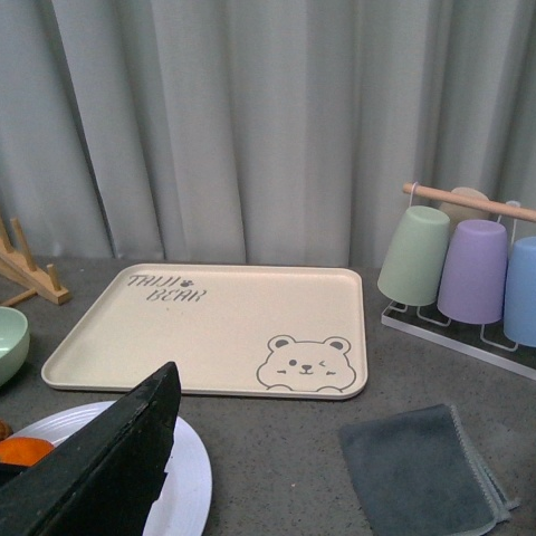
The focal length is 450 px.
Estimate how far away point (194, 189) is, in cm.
68.2
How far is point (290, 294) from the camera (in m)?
0.666
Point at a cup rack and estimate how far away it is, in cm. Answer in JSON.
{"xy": [485, 343], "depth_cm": 55.4}
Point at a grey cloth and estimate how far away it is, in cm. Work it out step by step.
Position in the image: (422, 480)
Edge pixels: (357, 492), (484, 464)
Apparent size = √((484 - 357)² + (492 - 464)²) = 130 px
Physical size ≈ 12.0 cm
Depth = focal length · physical size / apparent size = 450 · 12.0 / 130 = 41.5 cm
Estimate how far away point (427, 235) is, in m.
0.513
